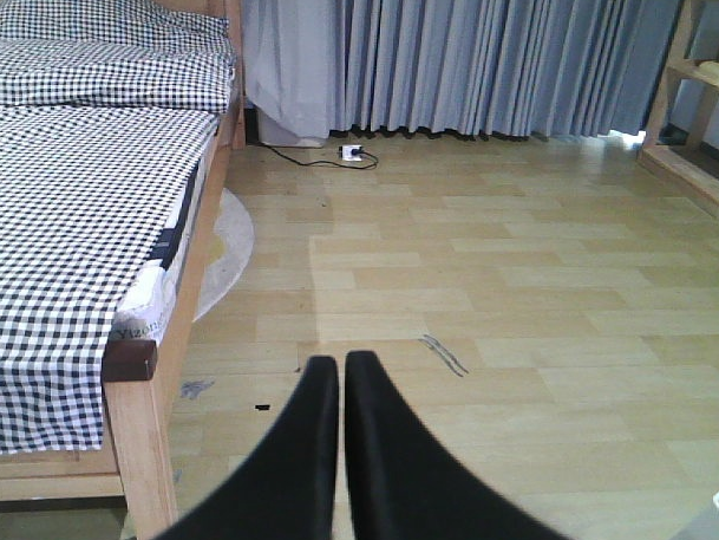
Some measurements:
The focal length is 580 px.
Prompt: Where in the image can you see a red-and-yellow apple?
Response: The camera can't see the red-and-yellow apple from here.

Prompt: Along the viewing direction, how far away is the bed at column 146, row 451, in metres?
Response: About 0.92m.

